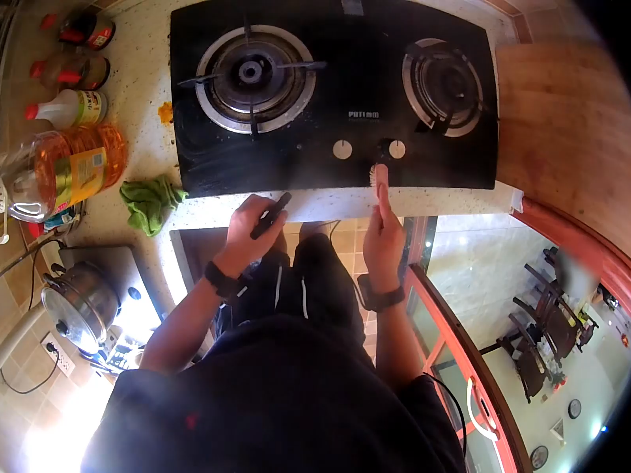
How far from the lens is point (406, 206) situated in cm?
50.6

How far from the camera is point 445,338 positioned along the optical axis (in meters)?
0.995

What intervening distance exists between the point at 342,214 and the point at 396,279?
176 mm

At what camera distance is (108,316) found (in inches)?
17.05

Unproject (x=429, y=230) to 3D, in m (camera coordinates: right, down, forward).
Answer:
(0.717, -0.035, 1.405)

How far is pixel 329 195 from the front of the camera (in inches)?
18.77

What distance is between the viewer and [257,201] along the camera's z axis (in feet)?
1.292

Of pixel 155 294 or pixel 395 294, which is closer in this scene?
pixel 395 294

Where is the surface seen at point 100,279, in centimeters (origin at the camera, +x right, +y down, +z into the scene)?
(-54.1, 11.4, 42.7)

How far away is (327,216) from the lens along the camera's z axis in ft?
1.622

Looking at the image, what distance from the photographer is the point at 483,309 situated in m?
1.829

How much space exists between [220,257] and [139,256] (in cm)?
31.1

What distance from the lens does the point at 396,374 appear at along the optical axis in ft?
1.120

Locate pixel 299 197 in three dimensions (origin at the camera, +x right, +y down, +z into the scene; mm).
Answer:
(-31, -76, 475)

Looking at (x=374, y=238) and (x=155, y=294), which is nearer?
(x=374, y=238)

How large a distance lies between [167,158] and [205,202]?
12.8 centimetres

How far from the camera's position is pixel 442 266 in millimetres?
1527

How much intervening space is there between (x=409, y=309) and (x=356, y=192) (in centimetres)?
124.2

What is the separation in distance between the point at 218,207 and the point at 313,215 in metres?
0.196

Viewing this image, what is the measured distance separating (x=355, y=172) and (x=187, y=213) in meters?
0.360
